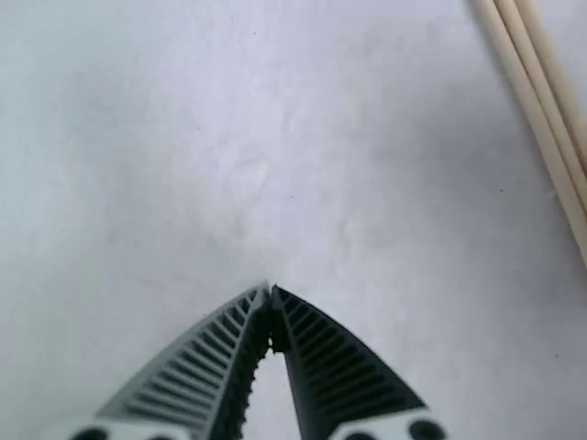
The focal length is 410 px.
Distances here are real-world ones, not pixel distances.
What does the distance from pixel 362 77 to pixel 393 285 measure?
0.09 meters

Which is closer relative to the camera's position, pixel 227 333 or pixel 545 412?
pixel 227 333

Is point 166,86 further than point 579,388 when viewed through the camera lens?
Yes

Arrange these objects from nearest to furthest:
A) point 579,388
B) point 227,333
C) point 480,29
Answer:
point 227,333 → point 579,388 → point 480,29

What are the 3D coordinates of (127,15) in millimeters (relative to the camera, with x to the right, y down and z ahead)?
(-78, -95, 193)

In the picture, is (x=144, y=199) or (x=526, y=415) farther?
(x=144, y=199)

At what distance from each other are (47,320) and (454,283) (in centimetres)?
16.8

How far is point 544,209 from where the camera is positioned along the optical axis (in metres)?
0.15

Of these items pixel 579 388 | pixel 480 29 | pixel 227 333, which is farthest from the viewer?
pixel 480 29

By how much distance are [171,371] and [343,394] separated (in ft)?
0.12

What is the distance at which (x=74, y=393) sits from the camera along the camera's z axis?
6.74 inches

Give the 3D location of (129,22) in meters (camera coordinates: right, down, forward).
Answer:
(-0.076, -0.092, 0.192)

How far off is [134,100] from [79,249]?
70mm

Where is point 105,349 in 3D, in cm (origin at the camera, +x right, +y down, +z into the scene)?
(-7.8, 5.3, 17.2)

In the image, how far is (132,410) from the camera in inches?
3.17

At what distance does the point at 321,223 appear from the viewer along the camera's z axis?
166 millimetres

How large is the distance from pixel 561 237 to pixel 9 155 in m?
0.23

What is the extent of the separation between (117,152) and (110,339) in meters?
0.08

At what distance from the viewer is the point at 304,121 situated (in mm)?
173

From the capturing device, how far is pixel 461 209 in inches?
6.25

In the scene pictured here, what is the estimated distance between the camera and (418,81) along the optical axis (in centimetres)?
16.7

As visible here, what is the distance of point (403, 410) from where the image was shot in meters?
0.08

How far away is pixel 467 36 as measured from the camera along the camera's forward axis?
167 mm
